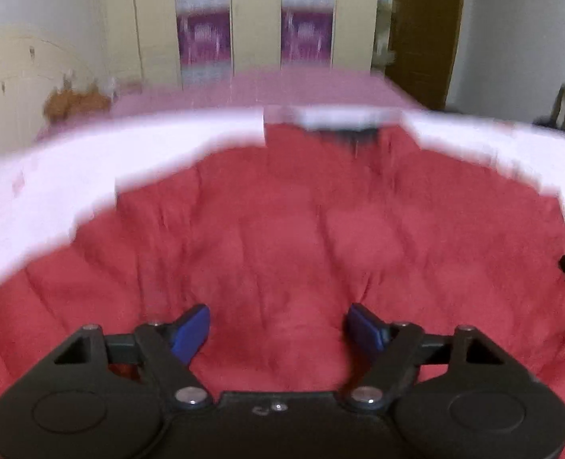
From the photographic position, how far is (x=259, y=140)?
0.300 meters

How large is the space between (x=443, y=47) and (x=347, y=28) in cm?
124.2

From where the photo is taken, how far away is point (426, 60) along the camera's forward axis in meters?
2.342

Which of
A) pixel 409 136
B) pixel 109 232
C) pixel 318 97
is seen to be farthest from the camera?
pixel 318 97

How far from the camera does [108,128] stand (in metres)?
0.368

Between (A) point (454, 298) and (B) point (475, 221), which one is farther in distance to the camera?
(B) point (475, 221)

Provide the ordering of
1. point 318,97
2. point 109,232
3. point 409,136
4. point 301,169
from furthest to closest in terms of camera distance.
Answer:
point 318,97 > point 409,136 > point 301,169 > point 109,232

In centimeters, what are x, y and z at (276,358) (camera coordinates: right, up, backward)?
(-0.3, -6.4, -13.9)

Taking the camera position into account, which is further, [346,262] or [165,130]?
[165,130]

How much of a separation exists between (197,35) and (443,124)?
1941 mm

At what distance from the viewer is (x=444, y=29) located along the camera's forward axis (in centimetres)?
210.7

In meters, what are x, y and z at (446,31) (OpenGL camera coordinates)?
(1.607, 1.964, -2.115)

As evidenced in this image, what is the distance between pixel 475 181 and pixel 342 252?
0.665 feet

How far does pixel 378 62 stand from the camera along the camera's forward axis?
2.328m

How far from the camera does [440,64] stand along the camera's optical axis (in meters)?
2.372

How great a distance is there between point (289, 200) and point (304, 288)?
3.07 inches

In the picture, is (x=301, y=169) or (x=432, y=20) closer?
(x=301, y=169)

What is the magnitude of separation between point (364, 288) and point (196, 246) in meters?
0.110

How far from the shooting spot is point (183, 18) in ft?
5.222

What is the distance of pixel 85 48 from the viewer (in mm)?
1300

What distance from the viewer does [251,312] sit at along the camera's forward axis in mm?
156

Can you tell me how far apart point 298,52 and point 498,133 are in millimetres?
1873

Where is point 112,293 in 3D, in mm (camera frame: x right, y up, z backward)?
(-111, -40, -168)
